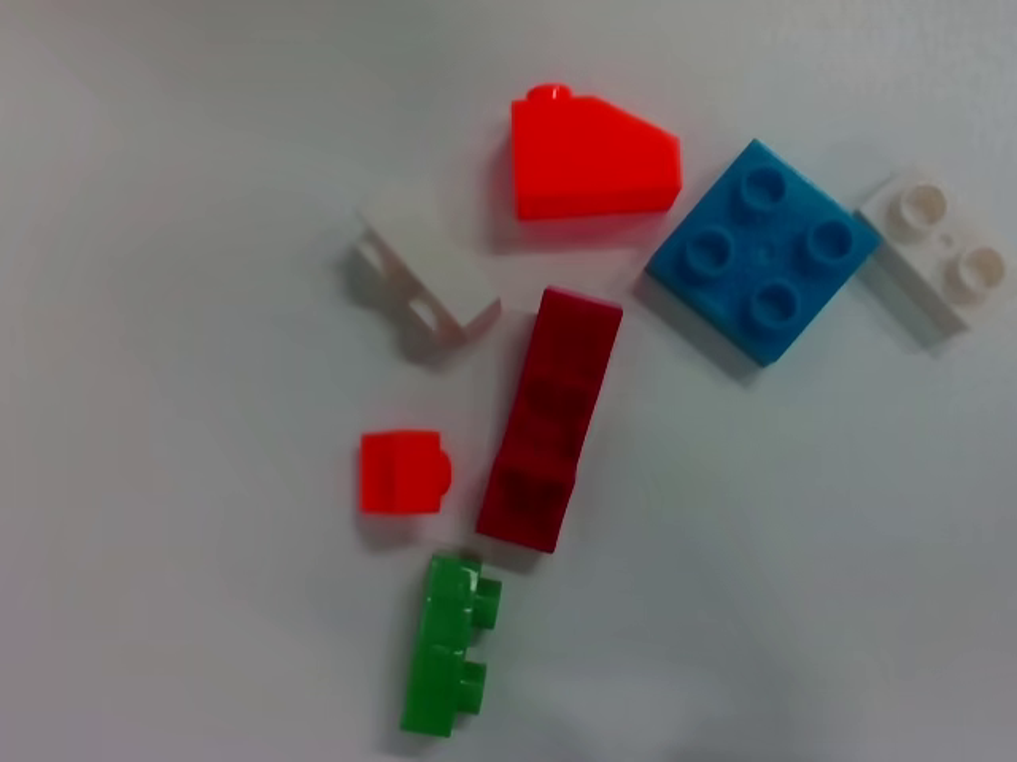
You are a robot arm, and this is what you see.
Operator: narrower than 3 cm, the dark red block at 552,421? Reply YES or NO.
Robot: YES.
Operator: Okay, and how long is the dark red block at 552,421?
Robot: 5 cm.
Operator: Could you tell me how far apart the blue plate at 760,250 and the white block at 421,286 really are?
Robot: 7 cm.
